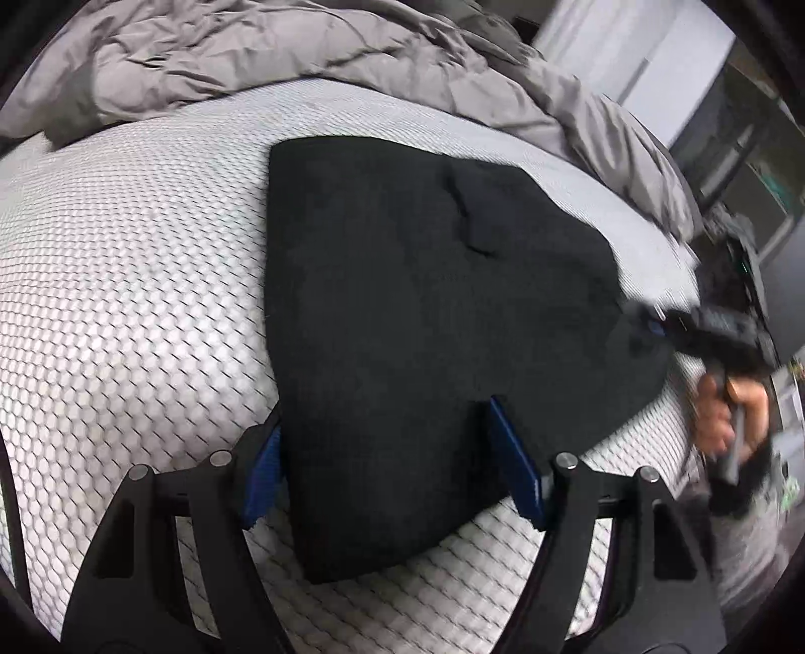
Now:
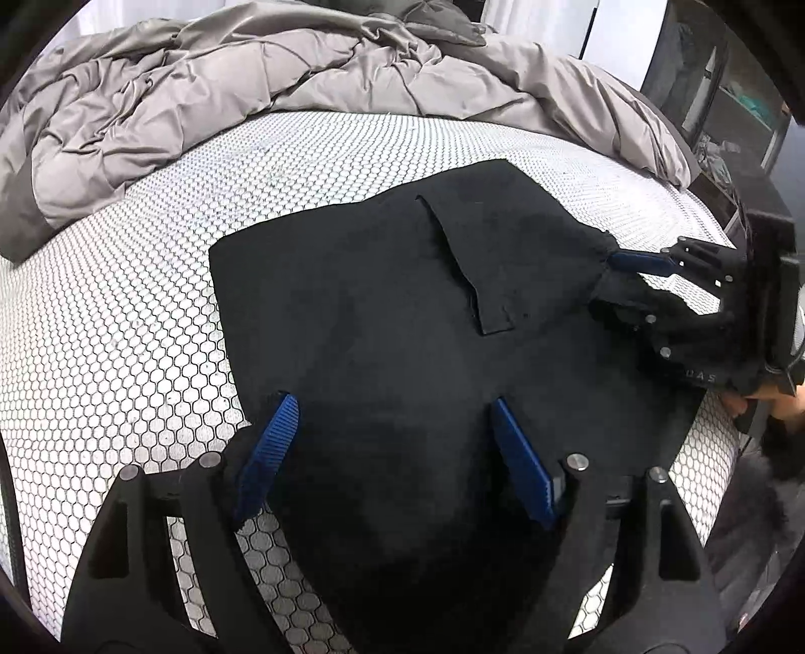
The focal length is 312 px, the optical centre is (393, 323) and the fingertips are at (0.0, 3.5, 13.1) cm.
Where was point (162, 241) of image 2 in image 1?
[209, 152]
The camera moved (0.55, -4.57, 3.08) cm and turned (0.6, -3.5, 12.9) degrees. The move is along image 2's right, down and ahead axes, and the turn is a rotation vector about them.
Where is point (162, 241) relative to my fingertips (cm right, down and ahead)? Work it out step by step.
Match in image 1: (209, 152)
Lens distortion: large, but it has little effect on this depth
Corrected for the turn = (209, 152) rotated by (-0.6, 3.5, -12.9) degrees = (203, 204)
Disparity in x = 203 - 162 = 41 px
Pixels from centre = 203 - 393 = -190 px
Depth = (focal length * move right - pixels from centre * move ahead) / disparity = (312 * 0.55 - (-190) * 3.08) / 41 = (171.6 - (-585.2)) / 41 = 756.8 / 41 = 18.5 cm
Right of the camera ≈ -17.7 cm
Down from the camera ≈ -6.3 cm
From the fingertips = (right, down, depth) - fingertips = (-17.7, -6.3, 18.5) - (0.0, 3.5, 13.1) = (-17.7, -9.8, 5.4) cm
Between the fingers? no
